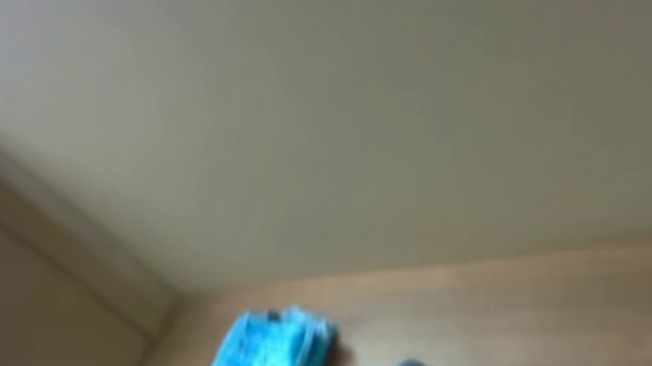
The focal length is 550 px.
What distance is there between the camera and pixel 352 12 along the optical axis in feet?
1.851

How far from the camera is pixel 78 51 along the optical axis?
0.742 m

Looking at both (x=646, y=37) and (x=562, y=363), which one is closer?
(x=646, y=37)

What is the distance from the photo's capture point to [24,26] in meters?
0.736

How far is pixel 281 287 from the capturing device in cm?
105.6

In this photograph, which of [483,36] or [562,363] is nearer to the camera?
[483,36]

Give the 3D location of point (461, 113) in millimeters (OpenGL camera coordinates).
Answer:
(156, 80, -618)

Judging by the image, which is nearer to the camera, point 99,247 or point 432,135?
point 432,135

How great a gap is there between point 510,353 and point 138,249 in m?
0.755

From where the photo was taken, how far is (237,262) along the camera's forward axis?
1.051 meters

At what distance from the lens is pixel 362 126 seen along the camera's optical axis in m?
0.684

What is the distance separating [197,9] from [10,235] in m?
0.629

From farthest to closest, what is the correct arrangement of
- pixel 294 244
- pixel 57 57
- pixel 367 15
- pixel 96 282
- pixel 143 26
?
pixel 96 282, pixel 294 244, pixel 57 57, pixel 143 26, pixel 367 15

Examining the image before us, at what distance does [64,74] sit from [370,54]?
431mm

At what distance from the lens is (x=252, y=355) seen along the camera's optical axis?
89.0 centimetres

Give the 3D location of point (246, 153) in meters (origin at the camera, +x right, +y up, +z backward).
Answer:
(-0.108, 0.040, -0.795)

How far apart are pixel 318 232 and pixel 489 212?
29.1 centimetres

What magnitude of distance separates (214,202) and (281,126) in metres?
0.245

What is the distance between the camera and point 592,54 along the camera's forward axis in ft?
1.673

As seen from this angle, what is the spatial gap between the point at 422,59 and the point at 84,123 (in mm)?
527

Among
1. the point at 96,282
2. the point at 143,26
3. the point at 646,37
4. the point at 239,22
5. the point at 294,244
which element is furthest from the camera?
the point at 96,282

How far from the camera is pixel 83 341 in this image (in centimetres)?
107.5

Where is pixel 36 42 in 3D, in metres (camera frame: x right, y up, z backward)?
(-0.357, 0.173, -0.753)
